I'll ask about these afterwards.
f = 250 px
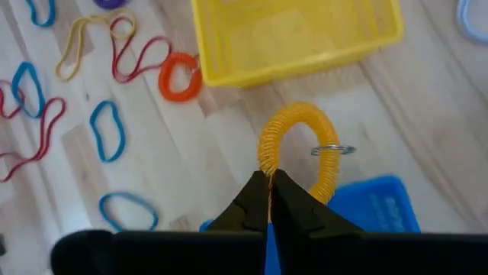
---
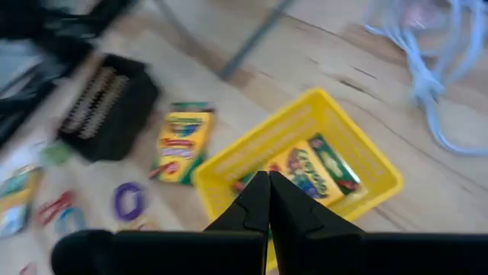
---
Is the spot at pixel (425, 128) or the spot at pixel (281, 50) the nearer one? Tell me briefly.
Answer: Should be the spot at pixel (425, 128).
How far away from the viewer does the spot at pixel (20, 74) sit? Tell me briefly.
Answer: 56.2 cm from the camera.
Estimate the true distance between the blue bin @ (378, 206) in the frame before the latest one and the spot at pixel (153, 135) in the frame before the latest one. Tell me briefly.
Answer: Around 23.5 cm.
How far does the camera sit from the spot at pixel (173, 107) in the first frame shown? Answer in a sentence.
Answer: Its depth is about 27.1 cm.
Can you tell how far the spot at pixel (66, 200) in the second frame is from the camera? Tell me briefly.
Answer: About 38.9 cm.
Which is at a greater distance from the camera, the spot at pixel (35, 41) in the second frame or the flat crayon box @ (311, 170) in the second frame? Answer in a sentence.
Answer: My answer is the spot at pixel (35, 41) in the second frame.
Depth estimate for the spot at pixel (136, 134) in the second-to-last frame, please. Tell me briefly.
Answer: Roughly 27.8 cm from the viewpoint.
